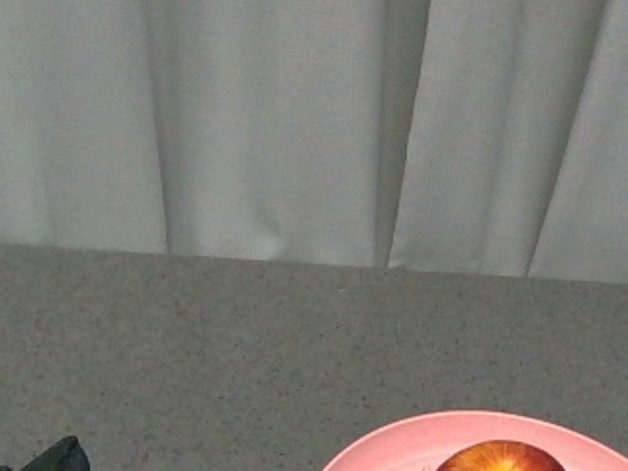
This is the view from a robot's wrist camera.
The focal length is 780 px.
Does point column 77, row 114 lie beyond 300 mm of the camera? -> yes
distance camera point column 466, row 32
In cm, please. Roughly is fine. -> around 59 cm
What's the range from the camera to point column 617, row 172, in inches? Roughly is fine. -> around 25 in
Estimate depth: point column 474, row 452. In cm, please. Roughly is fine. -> around 39 cm
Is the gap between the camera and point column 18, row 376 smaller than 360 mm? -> no
